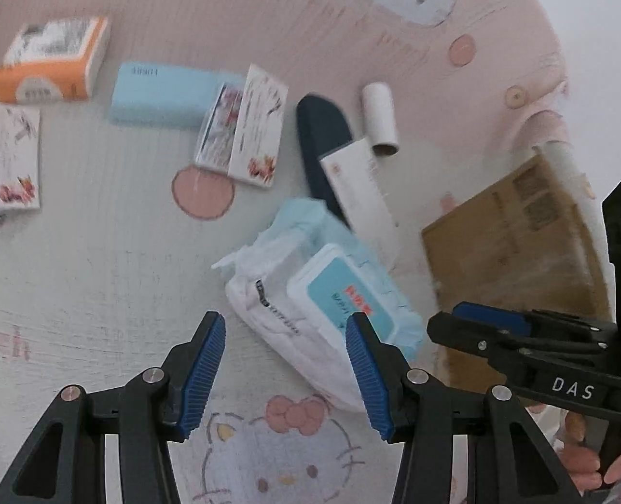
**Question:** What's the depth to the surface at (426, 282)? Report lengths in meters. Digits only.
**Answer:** 0.346

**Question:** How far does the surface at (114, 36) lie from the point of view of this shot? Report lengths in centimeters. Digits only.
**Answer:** 20.4

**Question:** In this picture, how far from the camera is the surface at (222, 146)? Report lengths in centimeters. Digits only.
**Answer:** 24.4

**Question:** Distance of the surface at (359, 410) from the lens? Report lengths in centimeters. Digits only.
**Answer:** 19.2

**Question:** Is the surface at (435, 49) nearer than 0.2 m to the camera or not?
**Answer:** No

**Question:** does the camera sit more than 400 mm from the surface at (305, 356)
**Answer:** No

